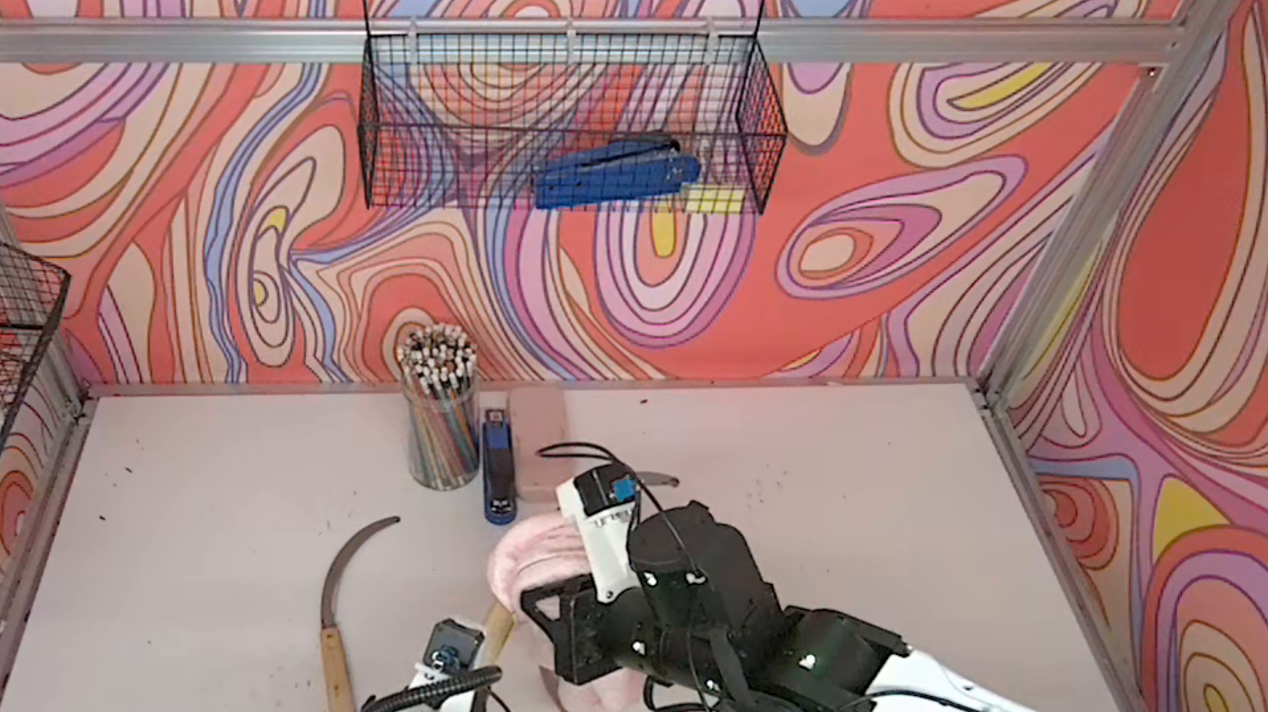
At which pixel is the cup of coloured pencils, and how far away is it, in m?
(442, 429), 1.051 m
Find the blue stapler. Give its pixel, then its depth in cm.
(498, 436), 114.0 cm
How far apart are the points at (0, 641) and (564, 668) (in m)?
0.699
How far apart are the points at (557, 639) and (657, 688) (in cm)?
8.6
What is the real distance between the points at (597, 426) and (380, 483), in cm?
27.7
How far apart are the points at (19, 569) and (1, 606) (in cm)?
5.2
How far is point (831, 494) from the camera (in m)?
1.121
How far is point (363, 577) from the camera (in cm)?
105.5
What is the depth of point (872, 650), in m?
0.560
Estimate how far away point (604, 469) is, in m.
0.674
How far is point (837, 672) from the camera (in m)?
0.560
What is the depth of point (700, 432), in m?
1.184
